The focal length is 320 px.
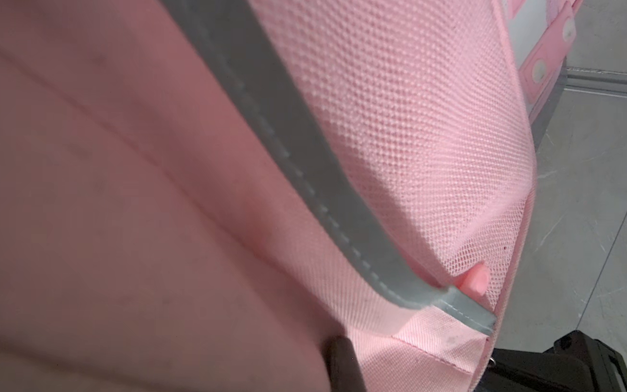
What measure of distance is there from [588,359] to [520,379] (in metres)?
0.04

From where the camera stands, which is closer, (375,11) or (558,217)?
(375,11)

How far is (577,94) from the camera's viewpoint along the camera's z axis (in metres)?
0.72

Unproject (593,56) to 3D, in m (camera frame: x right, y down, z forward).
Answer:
(0.586, -0.273, 0.641)

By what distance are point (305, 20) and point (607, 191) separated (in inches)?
33.91

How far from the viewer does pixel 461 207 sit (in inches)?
3.88

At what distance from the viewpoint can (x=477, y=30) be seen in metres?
0.07

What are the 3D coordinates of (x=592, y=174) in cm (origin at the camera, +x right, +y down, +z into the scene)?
(60.3, -4.5, 67.5)

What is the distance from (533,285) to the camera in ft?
2.29

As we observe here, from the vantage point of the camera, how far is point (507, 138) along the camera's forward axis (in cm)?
10.1

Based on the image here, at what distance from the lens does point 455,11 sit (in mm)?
65

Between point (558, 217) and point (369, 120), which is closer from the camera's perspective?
point (369, 120)

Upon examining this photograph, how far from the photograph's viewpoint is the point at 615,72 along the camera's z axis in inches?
25.79

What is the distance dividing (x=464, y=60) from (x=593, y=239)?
2.624ft

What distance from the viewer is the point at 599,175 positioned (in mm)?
666

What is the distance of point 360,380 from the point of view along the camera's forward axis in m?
0.08

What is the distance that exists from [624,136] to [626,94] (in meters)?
0.09

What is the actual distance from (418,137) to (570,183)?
0.83 meters

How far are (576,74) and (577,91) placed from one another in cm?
4.2

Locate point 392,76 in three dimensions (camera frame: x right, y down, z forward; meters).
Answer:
(0.016, -0.022, 0.062)
